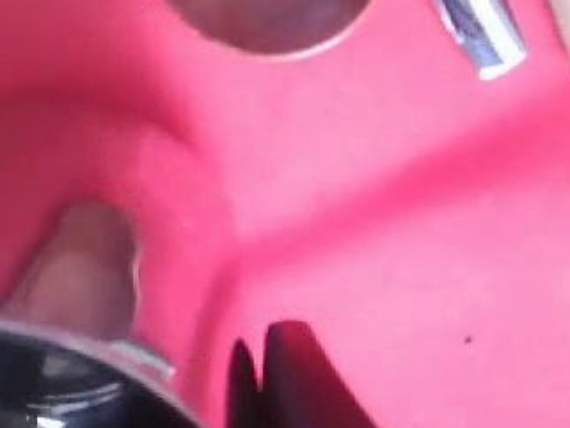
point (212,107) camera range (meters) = 0.15
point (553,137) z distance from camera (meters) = 0.16
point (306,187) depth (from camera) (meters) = 0.16
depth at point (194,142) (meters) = 0.16
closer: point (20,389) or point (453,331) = point (20,389)
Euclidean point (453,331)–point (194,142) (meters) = 0.06
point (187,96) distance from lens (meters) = 0.15
